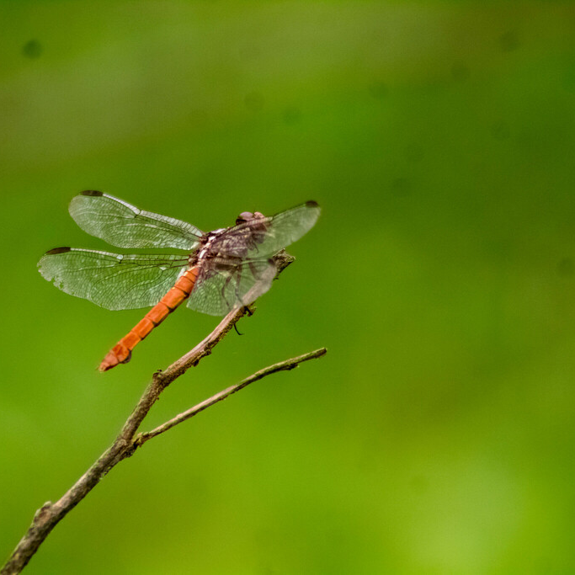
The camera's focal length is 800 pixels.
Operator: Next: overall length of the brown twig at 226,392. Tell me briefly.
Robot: Measured along its longest side, the brown twig at 226,392 is about 4.7 centimetres.
